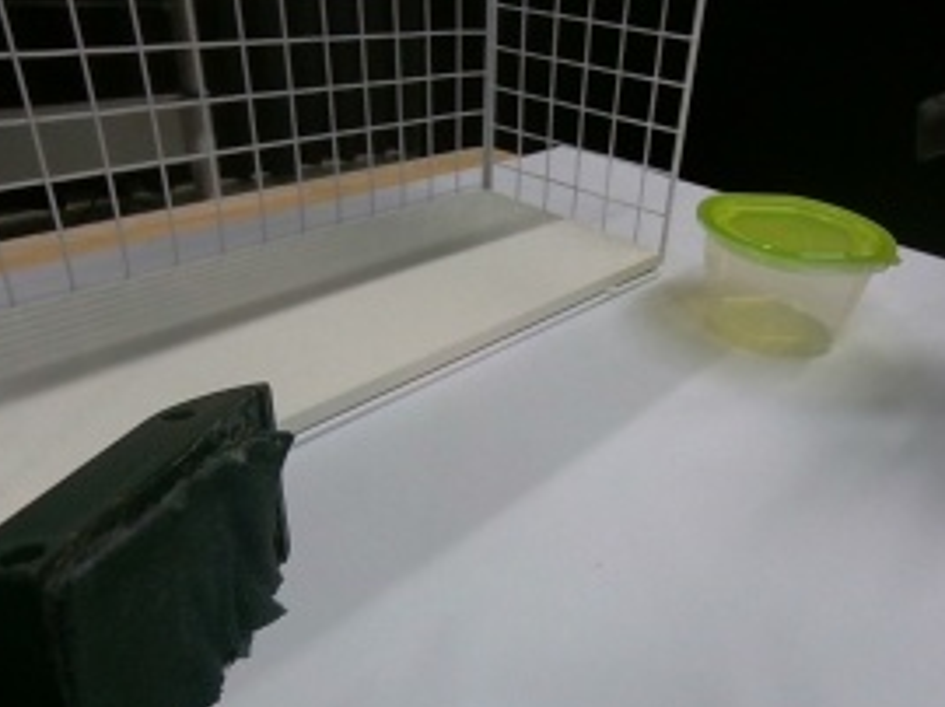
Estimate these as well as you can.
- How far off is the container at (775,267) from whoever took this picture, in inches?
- 15.1 inches.
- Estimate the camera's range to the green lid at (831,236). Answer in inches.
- 16.9 inches.
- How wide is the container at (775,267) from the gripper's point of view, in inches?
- 3.3 inches.
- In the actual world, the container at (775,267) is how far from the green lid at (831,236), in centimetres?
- 6.8 centimetres.
